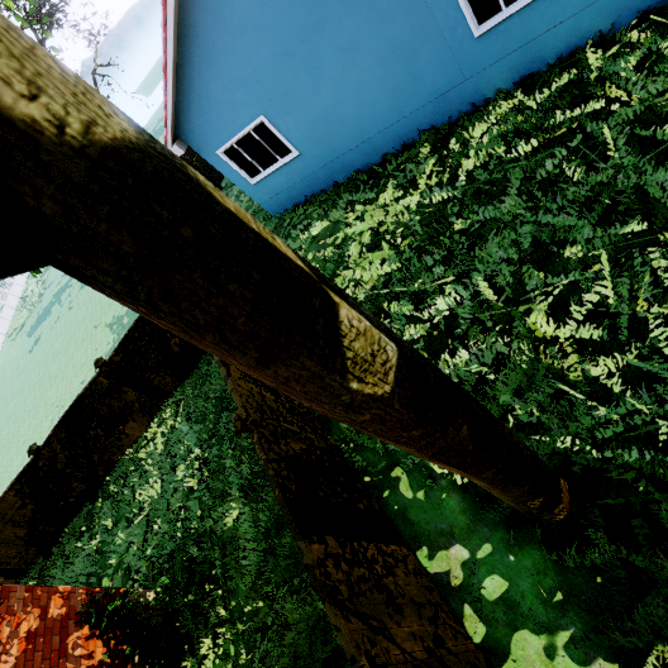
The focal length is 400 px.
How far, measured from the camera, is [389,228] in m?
9.70

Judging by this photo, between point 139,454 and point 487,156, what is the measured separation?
12.3 meters

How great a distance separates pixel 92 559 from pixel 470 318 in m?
12.1

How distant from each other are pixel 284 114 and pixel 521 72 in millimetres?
5550

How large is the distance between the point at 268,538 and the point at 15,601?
14.4 ft

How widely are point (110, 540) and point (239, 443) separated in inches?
202

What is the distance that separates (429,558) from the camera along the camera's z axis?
19.2 feet

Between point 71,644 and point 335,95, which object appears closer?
point 71,644

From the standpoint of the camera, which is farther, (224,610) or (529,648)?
(224,610)

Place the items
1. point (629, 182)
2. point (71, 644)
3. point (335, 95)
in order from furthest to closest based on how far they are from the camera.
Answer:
point (335, 95)
point (71, 644)
point (629, 182)

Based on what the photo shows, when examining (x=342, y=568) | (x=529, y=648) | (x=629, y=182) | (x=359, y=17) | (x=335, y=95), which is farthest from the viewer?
(x=335, y=95)

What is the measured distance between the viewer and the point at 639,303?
5.59 m

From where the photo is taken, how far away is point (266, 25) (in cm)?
827

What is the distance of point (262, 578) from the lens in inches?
296

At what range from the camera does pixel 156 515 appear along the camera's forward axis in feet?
33.7

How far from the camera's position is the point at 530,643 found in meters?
4.78

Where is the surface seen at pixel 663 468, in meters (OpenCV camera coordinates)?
(3.86, 1.57, 4.82)

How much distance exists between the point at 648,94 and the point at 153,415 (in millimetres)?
14023

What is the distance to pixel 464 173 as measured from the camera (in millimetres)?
8530

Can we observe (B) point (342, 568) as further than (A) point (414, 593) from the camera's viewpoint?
No

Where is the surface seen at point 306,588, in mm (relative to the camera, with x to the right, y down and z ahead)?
(-447, 4180, 6867)

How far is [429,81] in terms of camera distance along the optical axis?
889 cm

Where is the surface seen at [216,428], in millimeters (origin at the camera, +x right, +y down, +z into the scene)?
(-2949, 2352, 10330)
